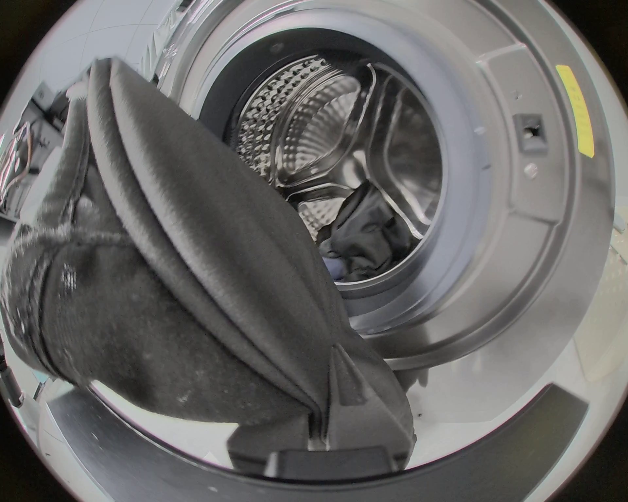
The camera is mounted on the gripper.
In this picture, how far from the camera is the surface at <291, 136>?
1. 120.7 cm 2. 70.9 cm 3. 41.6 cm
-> 3. 41.6 cm
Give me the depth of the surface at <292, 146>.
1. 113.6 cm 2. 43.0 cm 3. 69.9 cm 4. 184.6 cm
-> 2. 43.0 cm
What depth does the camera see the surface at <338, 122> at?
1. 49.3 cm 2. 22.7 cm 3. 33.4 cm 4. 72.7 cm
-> 3. 33.4 cm
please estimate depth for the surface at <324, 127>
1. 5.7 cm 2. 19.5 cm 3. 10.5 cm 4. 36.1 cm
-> 4. 36.1 cm
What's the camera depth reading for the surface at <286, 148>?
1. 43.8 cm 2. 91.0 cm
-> 1. 43.8 cm
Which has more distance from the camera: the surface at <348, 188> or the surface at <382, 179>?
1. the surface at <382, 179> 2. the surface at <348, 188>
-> 2. the surface at <348, 188>
